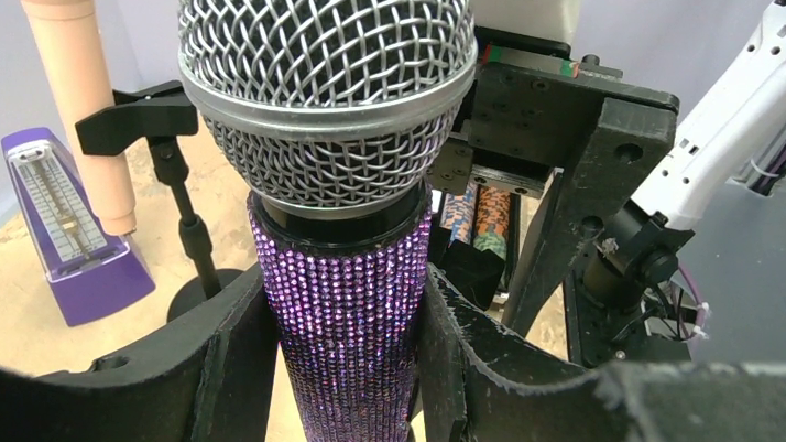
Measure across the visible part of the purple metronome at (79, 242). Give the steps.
True span ~ 20.9 cm
Endpoints: (23, 130), (114, 312)
Apparent span = sqrt((114 - 23)**2 + (312 - 130)**2) = 203 px
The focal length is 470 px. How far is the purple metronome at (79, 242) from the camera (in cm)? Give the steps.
Depth = focal length * true span / apparent span = 470 * 20.9 / 203 = 48.4 cm
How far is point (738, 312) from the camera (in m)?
0.54
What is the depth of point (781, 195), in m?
0.69
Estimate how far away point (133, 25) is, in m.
0.80
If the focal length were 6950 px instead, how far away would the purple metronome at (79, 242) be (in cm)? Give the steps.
Depth = focal length * true span / apparent span = 6950 * 20.9 / 203 = 715.5 cm
